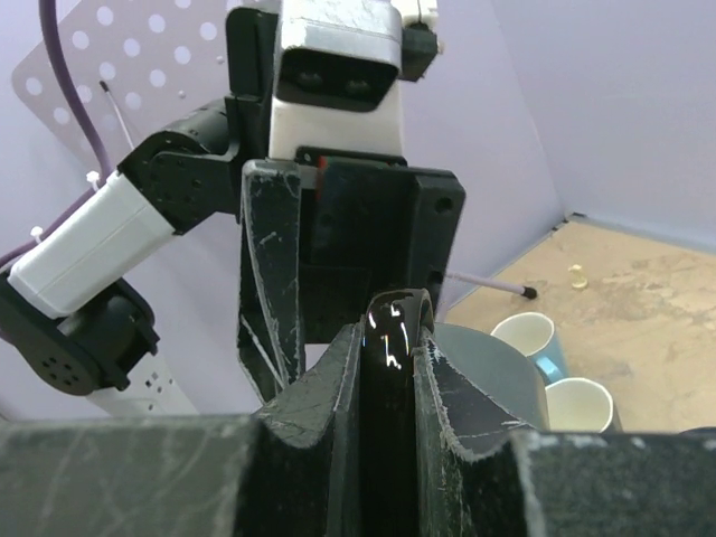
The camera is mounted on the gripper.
- camera depth of point x=207, y=31: 64.8 centimeters
- point x=216, y=317 camera depth: 83.8 centimeters
- line length point x=566, y=206 to point x=339, y=435: 103.3 centimeters
- farther from lens, point x=339, y=435 or point x=69, y=351: Point x=69, y=351
- measured depth of point x=623, y=69: 67.8 centimeters
- depth to point x=566, y=206: 99.2 centimeters
- point x=92, y=482 camera distance: 3.3 centimeters
